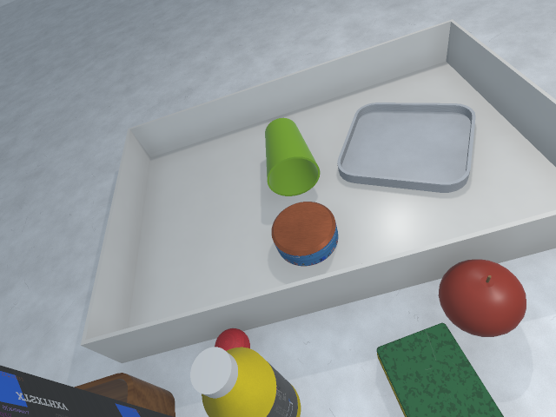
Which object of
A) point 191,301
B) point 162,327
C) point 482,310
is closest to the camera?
point 482,310

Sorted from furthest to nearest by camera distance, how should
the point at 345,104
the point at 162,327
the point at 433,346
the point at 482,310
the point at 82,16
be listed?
the point at 82,16
the point at 345,104
the point at 162,327
the point at 433,346
the point at 482,310

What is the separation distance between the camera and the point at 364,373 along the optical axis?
1.149ft

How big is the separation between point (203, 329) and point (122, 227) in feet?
0.718

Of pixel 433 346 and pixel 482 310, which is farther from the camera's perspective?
pixel 433 346

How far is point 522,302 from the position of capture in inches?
11.94

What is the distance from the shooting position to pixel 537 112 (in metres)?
0.438

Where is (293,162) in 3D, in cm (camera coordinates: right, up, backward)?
(2.5, 7.5, -55.2)

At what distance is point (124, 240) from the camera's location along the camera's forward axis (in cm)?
50.5

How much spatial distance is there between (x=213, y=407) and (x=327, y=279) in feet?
0.517

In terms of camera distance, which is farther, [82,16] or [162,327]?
[82,16]

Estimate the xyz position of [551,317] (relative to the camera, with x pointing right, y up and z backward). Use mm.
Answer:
(271, -108, -338)

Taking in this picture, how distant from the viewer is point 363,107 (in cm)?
58.0

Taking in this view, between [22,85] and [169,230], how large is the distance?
1.010 m

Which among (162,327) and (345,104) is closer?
(162,327)

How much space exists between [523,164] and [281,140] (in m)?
0.326

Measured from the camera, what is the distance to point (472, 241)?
33.7cm

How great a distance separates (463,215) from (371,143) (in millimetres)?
181

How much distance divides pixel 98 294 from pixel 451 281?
39.7cm

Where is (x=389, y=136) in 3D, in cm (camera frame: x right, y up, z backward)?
(17.7, 11.4, -54.0)

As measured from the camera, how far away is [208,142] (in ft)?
2.175

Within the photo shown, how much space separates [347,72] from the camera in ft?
2.006

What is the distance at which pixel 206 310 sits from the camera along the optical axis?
357 mm
